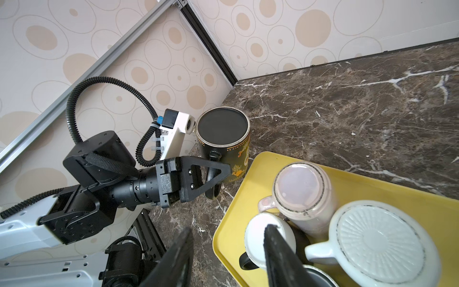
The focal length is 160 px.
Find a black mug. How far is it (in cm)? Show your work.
Location: (223, 124)
Endpoints: (198, 143), (249, 145)
Size in the image = sqrt((249 - 198)^2 + (145 - 143)^2) = 51 px
Actual size ≈ 9.0 cm
Distance from the camera = focal length * actual size / size in the image = 160 * 9.0 / 51 = 28.2 cm
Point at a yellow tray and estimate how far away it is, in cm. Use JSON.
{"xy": [359, 187], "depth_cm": 28.4}
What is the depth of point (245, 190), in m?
0.43
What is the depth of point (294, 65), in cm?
62.5
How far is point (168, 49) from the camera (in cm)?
67.1
